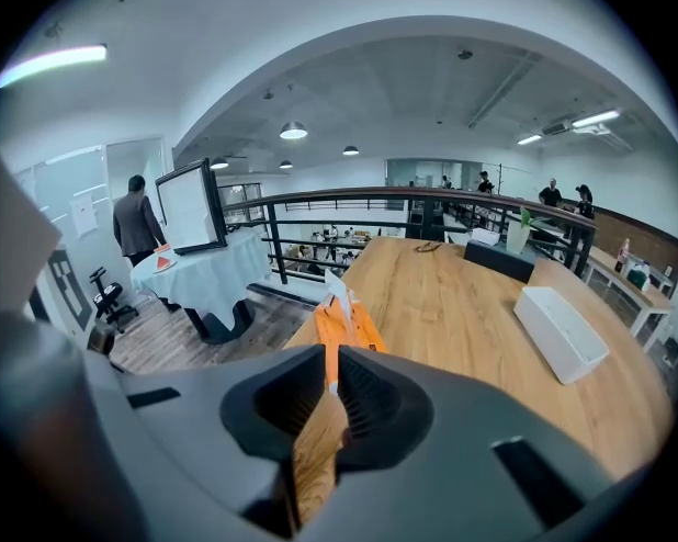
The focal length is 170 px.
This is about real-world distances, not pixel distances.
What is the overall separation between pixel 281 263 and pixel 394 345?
152.9 centimetres

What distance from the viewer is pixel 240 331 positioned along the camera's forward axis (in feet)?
4.021

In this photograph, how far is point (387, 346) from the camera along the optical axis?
0.844 ft

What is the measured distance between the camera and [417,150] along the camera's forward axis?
442.9 centimetres

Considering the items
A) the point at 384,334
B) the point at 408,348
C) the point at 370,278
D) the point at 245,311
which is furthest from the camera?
the point at 245,311

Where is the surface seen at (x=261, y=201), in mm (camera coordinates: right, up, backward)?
(-703, 633, -1353)

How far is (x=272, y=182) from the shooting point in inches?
241.21

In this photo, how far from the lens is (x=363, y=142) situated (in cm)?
454.4

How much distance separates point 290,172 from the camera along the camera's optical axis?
602.0cm

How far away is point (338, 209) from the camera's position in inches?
252.40

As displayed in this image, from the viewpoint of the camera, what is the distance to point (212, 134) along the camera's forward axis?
3000 mm

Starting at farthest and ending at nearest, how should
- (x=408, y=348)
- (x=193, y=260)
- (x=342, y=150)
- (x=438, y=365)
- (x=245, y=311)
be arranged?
(x=342, y=150)
(x=245, y=311)
(x=193, y=260)
(x=408, y=348)
(x=438, y=365)

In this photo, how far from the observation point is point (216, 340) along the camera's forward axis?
1114mm

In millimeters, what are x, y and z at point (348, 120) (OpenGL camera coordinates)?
(296, 4449, -3844)

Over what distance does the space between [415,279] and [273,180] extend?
24.372 feet

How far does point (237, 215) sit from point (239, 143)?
8.617 feet

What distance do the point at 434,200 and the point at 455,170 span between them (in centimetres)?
600.3

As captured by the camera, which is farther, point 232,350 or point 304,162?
point 304,162

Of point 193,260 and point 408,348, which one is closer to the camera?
point 408,348

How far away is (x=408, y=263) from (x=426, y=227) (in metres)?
0.574

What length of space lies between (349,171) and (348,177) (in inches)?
8.24

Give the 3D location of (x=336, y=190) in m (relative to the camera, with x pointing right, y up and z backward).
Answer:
(-0.018, 0.555, -1.067)

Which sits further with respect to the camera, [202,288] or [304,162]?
[304,162]
